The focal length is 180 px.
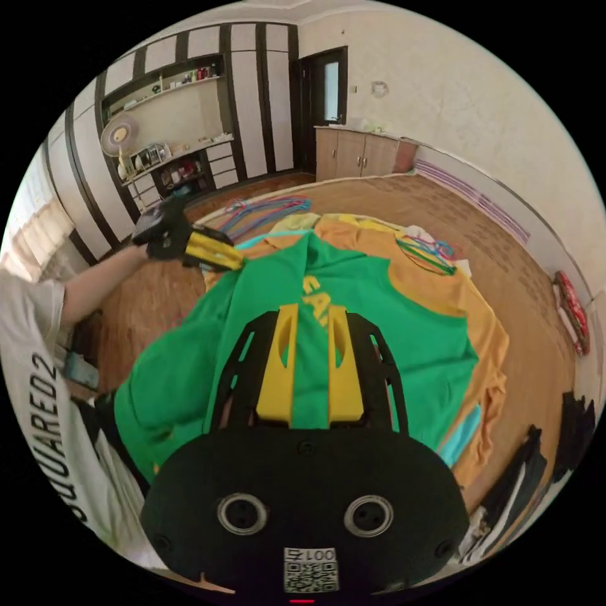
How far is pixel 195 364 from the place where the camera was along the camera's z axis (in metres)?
0.24

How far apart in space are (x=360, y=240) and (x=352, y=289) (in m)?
0.17

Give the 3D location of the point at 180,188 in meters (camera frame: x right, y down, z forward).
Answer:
(-1.792, -1.707, 1.819)

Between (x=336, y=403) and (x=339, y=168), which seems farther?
(x=339, y=168)

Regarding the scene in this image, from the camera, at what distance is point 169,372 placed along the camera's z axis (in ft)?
0.73

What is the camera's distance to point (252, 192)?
6.917 feet

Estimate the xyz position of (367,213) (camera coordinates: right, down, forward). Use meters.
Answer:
(0.257, -0.389, 0.645)

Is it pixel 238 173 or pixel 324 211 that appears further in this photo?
pixel 238 173

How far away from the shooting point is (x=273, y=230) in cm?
52.3

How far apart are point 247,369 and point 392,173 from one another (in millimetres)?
1847

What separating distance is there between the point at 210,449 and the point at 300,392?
0.637 ft

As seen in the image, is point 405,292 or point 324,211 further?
point 324,211

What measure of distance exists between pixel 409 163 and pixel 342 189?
1.19 m

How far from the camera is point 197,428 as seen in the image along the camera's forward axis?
0.19 metres

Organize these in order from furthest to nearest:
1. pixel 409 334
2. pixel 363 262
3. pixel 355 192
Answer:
pixel 355 192 > pixel 363 262 > pixel 409 334

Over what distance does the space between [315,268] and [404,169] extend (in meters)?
1.77

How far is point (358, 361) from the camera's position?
0.254 ft

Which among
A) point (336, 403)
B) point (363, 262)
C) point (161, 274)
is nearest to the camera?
point (336, 403)

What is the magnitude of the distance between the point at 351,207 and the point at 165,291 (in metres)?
1.45

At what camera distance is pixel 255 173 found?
2.22m

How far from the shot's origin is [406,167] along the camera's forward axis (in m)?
1.20

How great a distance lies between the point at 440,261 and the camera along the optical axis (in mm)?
416

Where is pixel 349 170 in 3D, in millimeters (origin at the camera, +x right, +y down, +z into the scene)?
(473, -1452, 1520)
